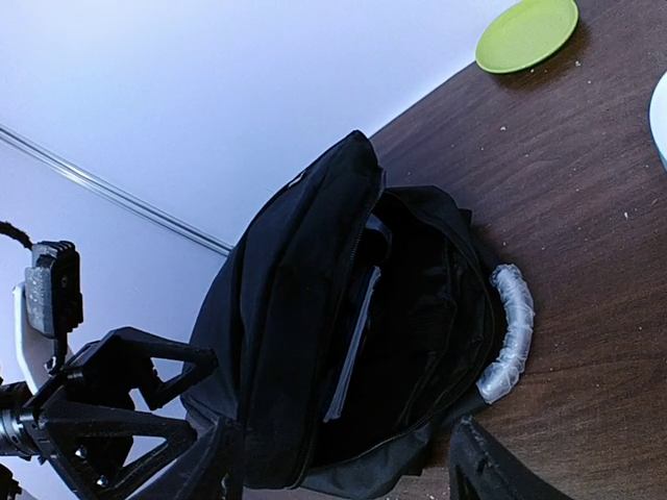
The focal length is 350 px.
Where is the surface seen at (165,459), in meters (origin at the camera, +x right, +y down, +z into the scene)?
(-0.087, 0.107, 0.141)

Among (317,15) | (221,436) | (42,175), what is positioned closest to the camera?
(221,436)

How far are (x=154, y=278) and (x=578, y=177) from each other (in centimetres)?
91.0

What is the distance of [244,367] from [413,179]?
12.22 inches

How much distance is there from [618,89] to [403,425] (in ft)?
1.104

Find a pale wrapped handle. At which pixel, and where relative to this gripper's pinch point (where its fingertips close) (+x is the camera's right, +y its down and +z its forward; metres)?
[508,335], offset (0.116, 0.007, 0.130)

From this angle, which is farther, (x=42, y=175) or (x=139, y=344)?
(x=42, y=175)

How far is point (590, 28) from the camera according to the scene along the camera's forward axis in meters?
0.269

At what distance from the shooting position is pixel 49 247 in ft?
0.504

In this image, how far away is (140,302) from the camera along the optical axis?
0.784m

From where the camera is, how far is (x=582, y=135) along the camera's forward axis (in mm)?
246

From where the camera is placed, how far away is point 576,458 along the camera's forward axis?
0.505 feet

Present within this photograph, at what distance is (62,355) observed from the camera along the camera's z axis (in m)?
0.167

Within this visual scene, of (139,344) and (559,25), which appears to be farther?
(559,25)

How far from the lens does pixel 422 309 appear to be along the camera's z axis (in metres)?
0.296

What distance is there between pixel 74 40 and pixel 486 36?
709mm

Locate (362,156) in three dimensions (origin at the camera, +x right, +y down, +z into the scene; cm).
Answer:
(1.7, -6.5, 24.8)

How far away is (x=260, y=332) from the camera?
197 mm
